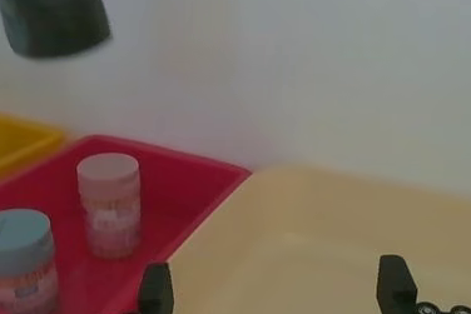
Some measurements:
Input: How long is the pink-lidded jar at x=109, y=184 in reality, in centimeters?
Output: 8.9 cm
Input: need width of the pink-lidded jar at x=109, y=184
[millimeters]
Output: 44 mm
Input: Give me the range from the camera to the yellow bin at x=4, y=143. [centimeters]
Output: 52.0 cm
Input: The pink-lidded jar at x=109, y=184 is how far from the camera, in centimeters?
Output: 38.9 cm
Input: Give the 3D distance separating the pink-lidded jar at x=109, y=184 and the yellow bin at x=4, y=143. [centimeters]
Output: 20.3 cm
